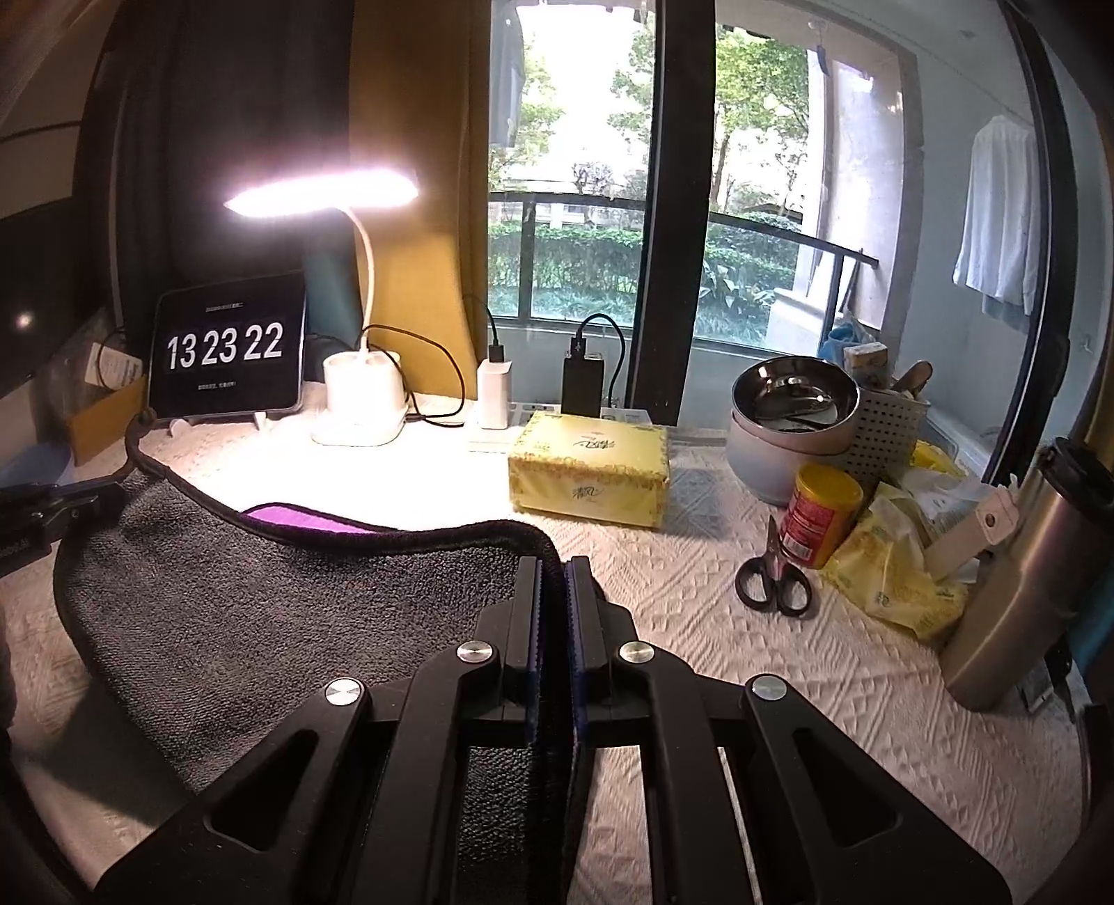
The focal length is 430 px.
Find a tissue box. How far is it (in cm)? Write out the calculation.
Position in the image: (566, 463)
Endpoints: (508, 458), (668, 478)
Size in pixels = sqrt((668 - 508)**2 + (478 - 458)**2) = 161 px
Real size ~ 11.8 cm
Depth = focal length * real size / size in pixels = 430 * 11.8 / 161 = 31.5 cm
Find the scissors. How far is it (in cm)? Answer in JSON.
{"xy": [779, 576], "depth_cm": 26.9}
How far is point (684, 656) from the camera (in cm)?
21.8
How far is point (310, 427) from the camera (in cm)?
43.7
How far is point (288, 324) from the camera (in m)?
0.439
